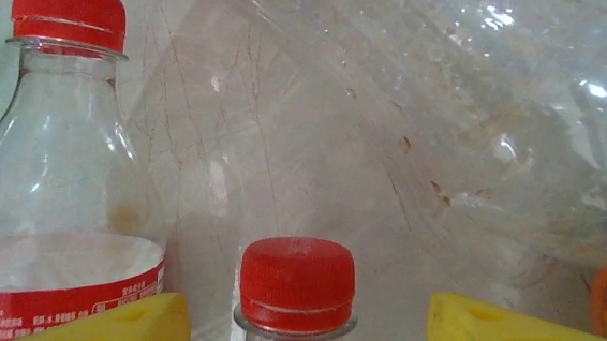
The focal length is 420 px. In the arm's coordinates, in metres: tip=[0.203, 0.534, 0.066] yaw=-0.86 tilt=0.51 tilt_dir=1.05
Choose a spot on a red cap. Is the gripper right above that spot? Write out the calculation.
Red cap: at (297, 285)
Spot straight below the gripper: (311, 308)
Error right in the image ≈ -0.003 m
Error up in the image ≈ 0.004 m
Image right, in the arm's axes = (cos(yaw), sin(yaw)) = (cos(-0.86), sin(-0.86)) = (0.652, -0.758)
Image up, in the arm's axes = (-sin(yaw), cos(yaw)) = (0.758, 0.652)
Move = error right × image right + error up × image up = -0.003 × (0.652, -0.758) + 0.004 × (0.758, 0.652) = (0.001, 0.005) m
Goal = tip + move = (0.203, 0.534) + (0.001, 0.005) = (0.204, 0.539) m
Length of the move = √(0.001² + 0.005²) = 0.005 m
Lined up (within 0.02 m)? 0.005 < 0.02, so yes
